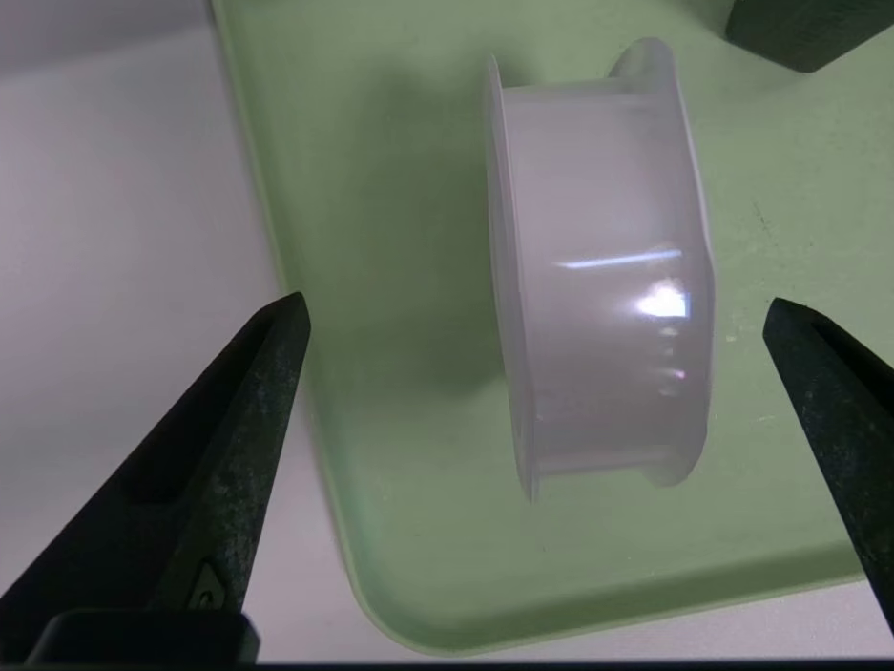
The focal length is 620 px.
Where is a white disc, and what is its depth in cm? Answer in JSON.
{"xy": [598, 274], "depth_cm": 10.6}
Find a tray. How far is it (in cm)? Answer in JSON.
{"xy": [412, 521], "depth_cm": 21.5}
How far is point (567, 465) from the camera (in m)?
0.12
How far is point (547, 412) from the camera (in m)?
0.11
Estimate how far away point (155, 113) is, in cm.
20.6
